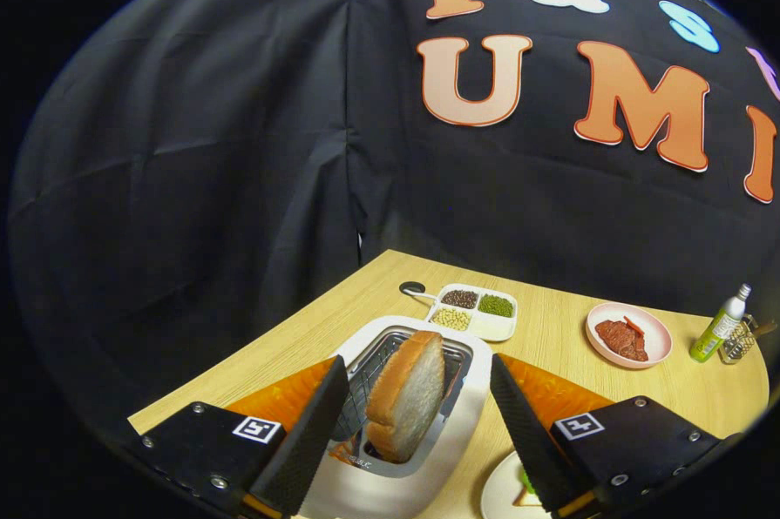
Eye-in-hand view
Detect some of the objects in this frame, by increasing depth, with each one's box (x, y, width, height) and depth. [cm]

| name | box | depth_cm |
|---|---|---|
| red meat | [595, 320, 53, 41] | 39.2 |
| white divided tray | [425, 283, 94, 59] | 47.4 |

